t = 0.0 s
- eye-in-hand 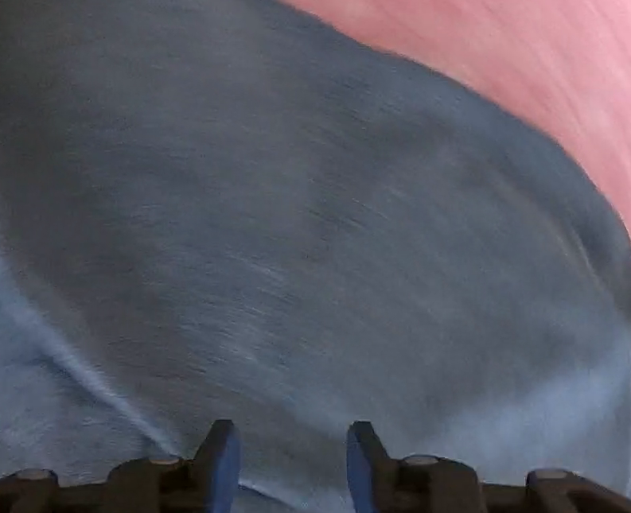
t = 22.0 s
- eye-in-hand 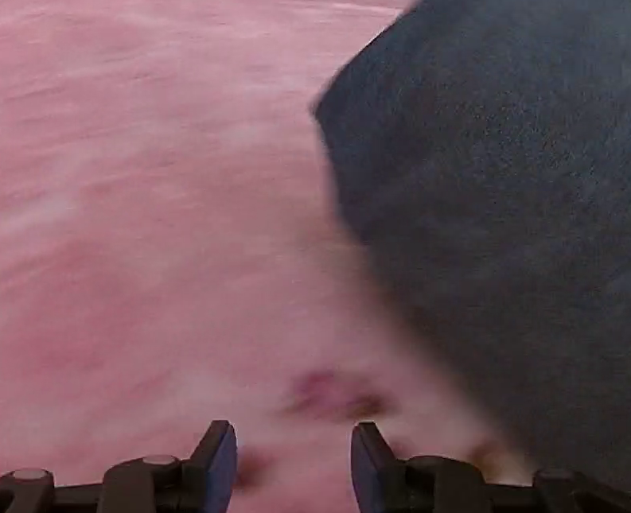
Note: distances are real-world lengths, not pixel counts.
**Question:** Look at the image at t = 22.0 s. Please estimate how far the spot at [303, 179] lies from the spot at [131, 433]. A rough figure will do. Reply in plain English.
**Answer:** Roughly 251 mm.

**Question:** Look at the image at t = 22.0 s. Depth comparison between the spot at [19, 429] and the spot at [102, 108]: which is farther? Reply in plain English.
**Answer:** The spot at [102, 108] is deeper.

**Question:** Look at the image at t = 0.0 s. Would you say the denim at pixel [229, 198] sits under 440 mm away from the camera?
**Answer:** yes

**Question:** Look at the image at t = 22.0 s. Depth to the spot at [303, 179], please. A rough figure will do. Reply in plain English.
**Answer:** Maybe 440 mm.

